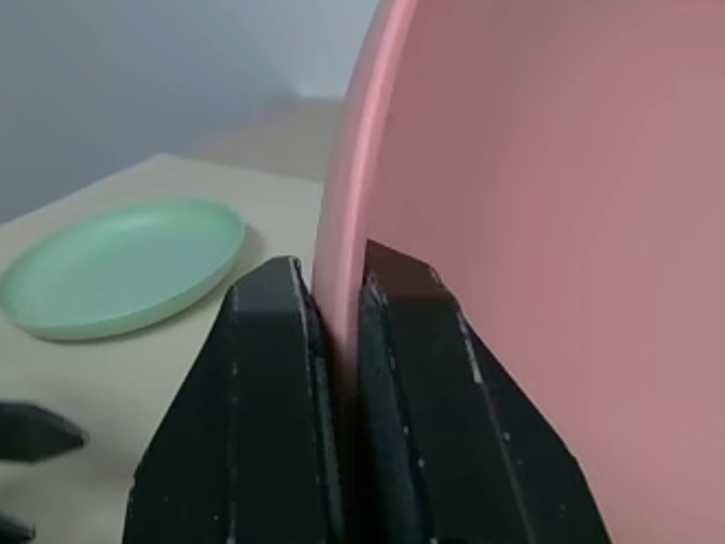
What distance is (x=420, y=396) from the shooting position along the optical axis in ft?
0.227

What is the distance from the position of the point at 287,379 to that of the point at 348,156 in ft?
0.077

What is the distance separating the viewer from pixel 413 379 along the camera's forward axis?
0.070 metres

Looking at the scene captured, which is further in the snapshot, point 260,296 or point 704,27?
point 704,27

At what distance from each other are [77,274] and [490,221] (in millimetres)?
600

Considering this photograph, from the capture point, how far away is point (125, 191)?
32.26 inches

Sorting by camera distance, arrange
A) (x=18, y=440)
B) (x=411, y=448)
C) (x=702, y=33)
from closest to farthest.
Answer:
(x=411, y=448) → (x=702, y=33) → (x=18, y=440)

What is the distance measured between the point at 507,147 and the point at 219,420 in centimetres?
7.4

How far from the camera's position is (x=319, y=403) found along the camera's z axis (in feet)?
0.225

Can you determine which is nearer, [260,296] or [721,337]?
[260,296]

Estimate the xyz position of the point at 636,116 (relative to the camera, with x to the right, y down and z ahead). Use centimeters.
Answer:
(4.5, -2.6, 14.9)

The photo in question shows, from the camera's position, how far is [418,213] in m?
0.109

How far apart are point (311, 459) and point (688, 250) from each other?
112 millimetres

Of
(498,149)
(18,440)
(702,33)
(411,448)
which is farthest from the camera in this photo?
(18,440)

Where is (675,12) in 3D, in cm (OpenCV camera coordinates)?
(5.4, -4.5, 15.5)

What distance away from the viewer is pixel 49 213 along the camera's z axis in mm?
794

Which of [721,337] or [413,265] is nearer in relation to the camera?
[413,265]

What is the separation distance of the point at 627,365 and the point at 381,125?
3.15 inches

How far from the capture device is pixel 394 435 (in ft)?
0.225

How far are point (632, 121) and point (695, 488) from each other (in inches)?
2.43

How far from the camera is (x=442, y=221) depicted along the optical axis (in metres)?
0.114

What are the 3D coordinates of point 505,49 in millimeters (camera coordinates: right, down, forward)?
(20, -31, 123)

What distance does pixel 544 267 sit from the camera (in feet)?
0.434
